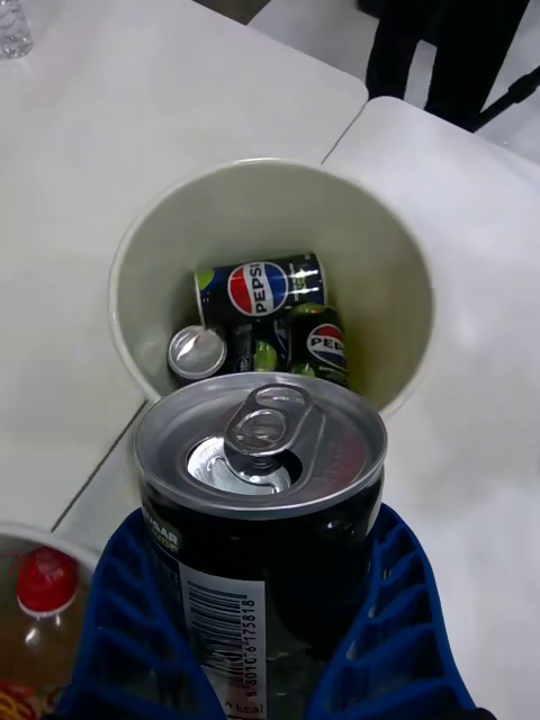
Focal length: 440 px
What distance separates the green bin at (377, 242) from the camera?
32.8 centimetres.
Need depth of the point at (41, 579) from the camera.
25.2 centimetres.
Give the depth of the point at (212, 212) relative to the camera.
33.4 centimetres.
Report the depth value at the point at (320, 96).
65.3 centimetres.
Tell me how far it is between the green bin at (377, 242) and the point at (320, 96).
44.7 centimetres.
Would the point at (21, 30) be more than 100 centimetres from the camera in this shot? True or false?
False.
